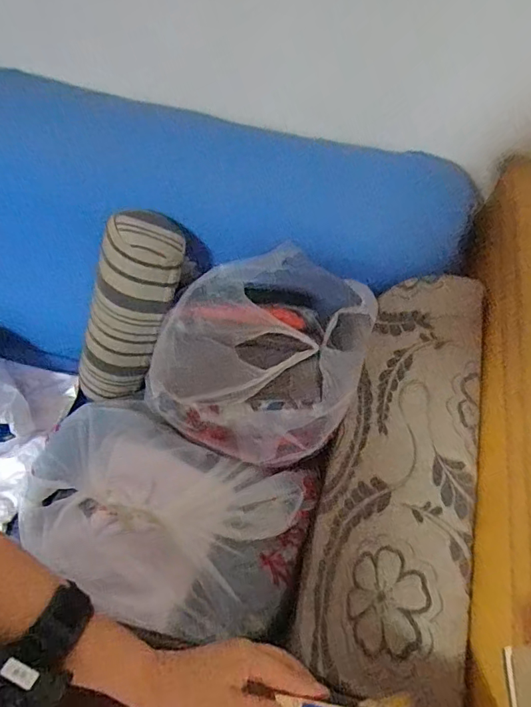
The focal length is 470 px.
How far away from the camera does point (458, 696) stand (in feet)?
1.627

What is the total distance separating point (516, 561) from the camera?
19.39 inches

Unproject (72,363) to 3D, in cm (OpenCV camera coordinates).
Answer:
(-47.9, 2.4, 117.8)

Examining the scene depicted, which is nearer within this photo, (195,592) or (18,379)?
(195,592)

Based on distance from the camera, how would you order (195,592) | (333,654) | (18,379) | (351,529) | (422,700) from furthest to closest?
(18,379) → (195,592) → (351,529) → (333,654) → (422,700)

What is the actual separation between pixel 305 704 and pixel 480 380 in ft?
1.429

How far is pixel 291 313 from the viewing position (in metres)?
0.892

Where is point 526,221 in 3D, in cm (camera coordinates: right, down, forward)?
(41.1, -20.8, 74.8)

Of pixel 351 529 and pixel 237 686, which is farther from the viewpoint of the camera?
pixel 351 529

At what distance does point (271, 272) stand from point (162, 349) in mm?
269

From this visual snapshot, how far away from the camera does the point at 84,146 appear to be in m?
0.761

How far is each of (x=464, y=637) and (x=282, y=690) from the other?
0.744 feet

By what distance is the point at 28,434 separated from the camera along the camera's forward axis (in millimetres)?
987

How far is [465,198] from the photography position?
0.827 meters

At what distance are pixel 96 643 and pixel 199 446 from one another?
0.461 metres

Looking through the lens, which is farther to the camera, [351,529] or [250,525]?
[250,525]

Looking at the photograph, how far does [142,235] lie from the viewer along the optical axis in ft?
2.494

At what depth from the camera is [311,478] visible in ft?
2.661

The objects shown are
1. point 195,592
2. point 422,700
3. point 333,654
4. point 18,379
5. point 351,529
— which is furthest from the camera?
point 18,379

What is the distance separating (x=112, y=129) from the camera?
729 mm

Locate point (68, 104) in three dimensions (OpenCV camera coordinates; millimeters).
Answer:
(-274, -346, 659)

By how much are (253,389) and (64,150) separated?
509 mm

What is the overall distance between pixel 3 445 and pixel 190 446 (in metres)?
0.405
